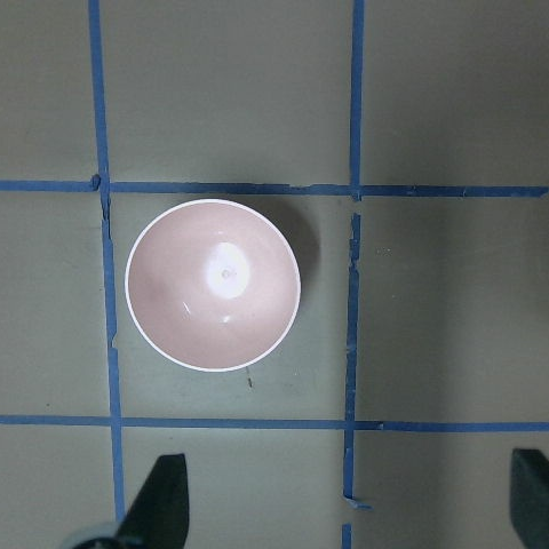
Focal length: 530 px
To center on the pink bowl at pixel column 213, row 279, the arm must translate left.
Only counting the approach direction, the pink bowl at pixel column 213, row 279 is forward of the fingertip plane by 35.5 centimetres.
